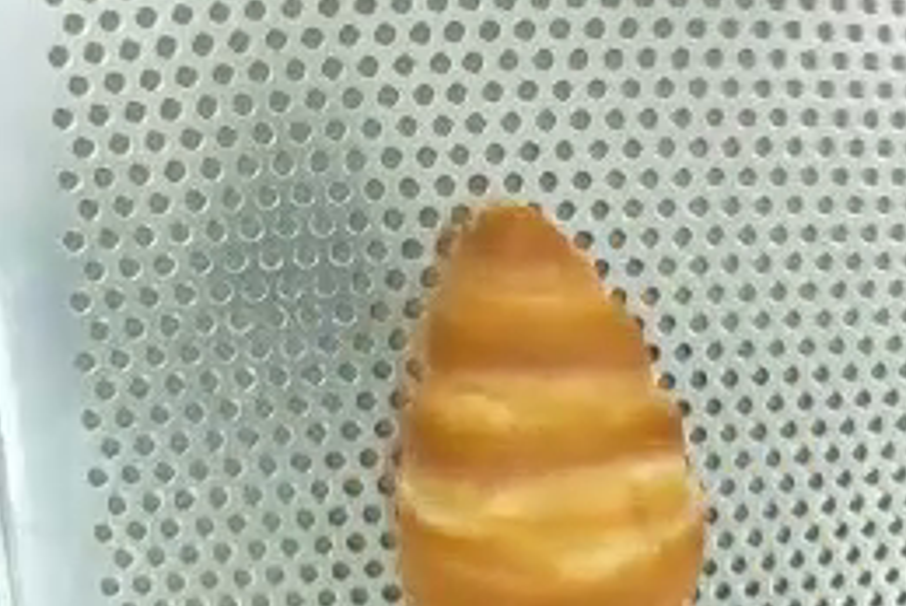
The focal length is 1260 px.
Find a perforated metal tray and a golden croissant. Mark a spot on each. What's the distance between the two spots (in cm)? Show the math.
Perforated metal tray: at (806, 75), depth: about 27.9 cm
Golden croissant: at (550, 499), depth: about 25.7 cm
Offset across the image: about 12.0 cm
Depth offset = 27.9 - 25.7 = 2.2 cm
Total distance = sqrt(offset across the image^2 + depth offset^2) = sqrt(12.0^2 + 2.2^2) = 12.2 cm
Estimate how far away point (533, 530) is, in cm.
25.8
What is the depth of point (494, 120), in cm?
27.8
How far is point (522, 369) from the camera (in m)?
0.258
